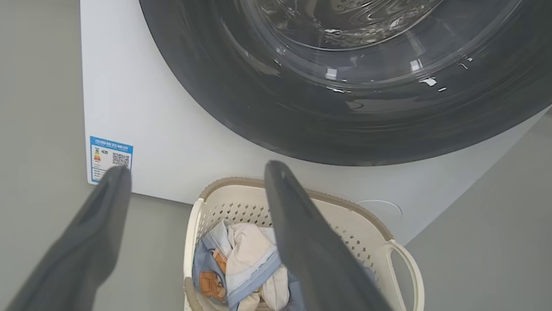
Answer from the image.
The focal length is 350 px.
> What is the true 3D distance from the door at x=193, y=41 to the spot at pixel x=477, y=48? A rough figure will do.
About 31 centimetres apart.
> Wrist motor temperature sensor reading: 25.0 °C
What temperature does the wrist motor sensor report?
The wrist motor sensor reports a temperature of 25.0 °C.
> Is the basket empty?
No, the basket is not empty.
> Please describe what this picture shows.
The picture shows two dark gripper fingers above a light-coloured basket of clothes, in front of a white washing machine with a large, dark-rimmed round door.
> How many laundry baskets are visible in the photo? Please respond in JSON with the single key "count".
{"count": 1}
